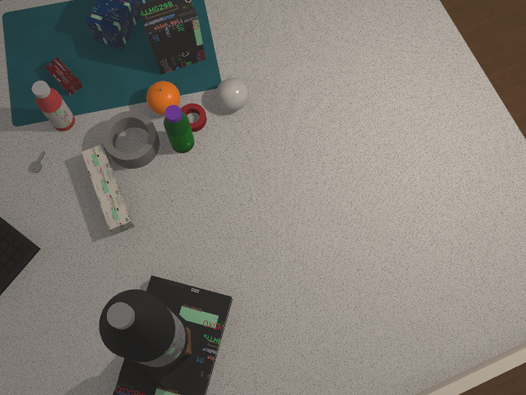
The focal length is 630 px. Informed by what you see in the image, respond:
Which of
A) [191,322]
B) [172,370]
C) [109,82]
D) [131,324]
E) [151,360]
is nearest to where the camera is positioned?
[131,324]

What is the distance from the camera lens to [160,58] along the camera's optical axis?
128.2 cm

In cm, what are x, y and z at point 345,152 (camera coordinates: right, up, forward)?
(16.7, 9.0, 128.1)

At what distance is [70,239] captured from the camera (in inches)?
48.36

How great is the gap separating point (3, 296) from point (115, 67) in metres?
0.515

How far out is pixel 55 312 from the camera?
1.185m

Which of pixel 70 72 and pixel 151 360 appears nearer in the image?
pixel 151 360

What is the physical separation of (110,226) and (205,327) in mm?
261

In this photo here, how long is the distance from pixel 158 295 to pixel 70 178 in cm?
30.7

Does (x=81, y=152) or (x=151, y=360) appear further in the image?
(x=81, y=152)

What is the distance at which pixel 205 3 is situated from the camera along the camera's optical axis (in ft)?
4.566

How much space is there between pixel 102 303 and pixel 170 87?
17.27 inches

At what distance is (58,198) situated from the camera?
1.255 metres

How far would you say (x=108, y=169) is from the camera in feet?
4.040

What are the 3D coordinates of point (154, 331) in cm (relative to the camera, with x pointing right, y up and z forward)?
(-13.6, -16.8, 79.8)

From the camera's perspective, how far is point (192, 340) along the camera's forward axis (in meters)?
1.081

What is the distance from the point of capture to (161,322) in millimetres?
810

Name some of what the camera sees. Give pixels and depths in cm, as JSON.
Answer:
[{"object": "box", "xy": [108, 189], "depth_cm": 121.8}]
